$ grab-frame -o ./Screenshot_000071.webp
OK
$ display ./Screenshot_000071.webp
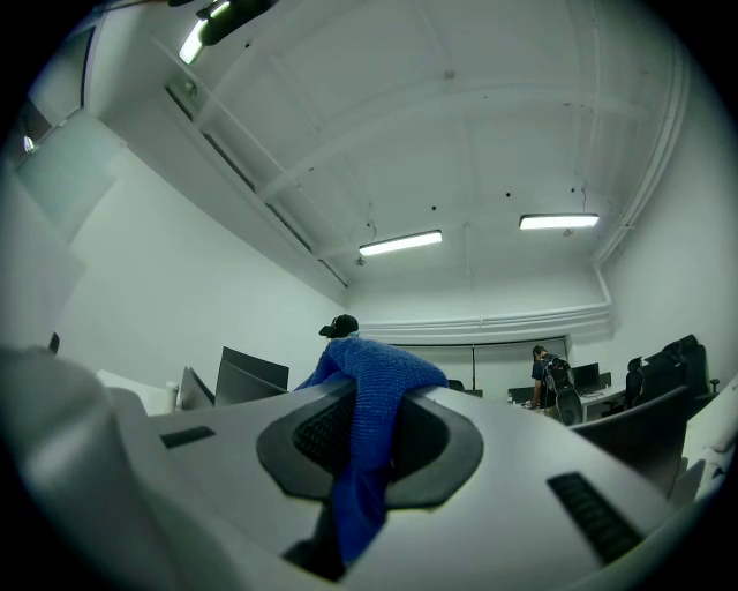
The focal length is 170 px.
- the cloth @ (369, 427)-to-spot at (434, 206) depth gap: 223 centimetres.
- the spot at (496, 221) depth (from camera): 204 centimetres.
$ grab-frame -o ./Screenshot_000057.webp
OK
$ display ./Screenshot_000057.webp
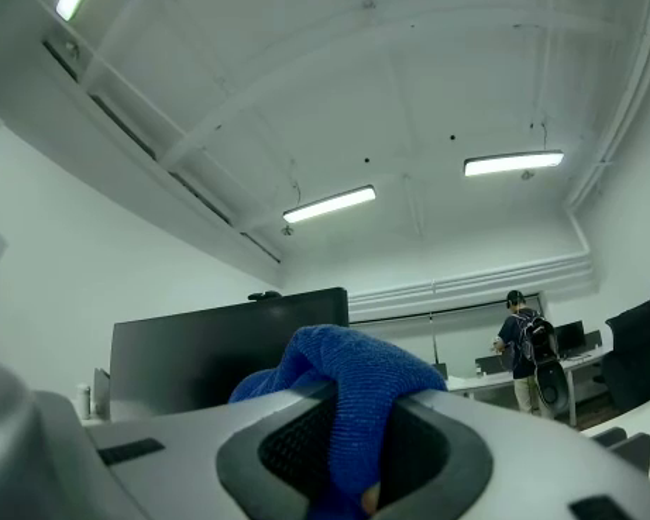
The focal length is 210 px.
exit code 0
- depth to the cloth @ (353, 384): 8 centimetres.
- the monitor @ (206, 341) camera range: 19 centimetres.
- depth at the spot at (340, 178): 275 centimetres.
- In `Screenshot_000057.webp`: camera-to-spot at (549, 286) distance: 201 centimetres.
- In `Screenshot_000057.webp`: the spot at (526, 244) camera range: 220 centimetres.
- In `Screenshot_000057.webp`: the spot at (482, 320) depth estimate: 255 centimetres.
